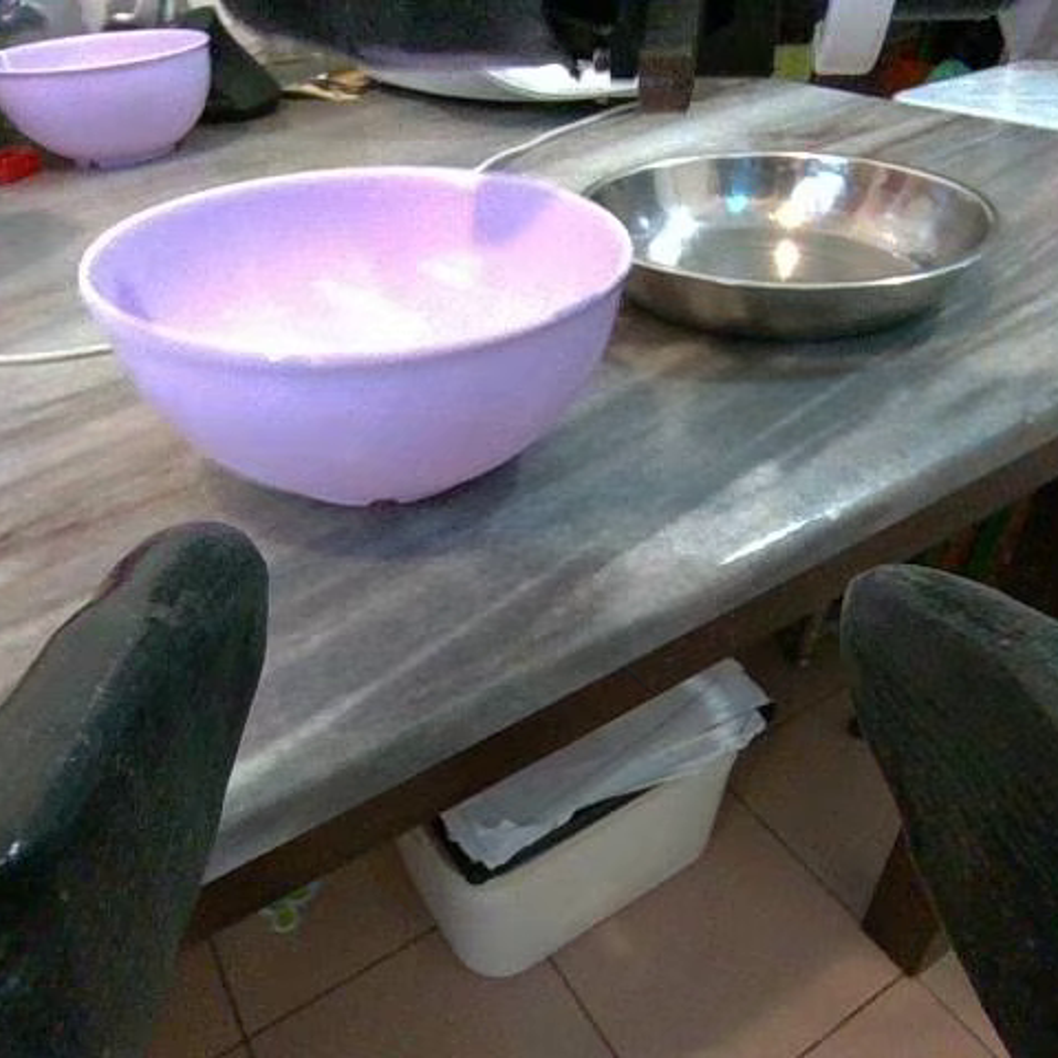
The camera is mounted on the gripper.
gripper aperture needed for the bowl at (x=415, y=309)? Approximately 12.0cm
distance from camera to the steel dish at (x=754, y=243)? Approximately 37.2cm
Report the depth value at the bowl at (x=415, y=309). Approximately 30.3cm
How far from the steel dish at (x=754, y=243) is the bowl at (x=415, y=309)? Approximately 15.9cm
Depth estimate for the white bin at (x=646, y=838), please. Approximately 81.0cm
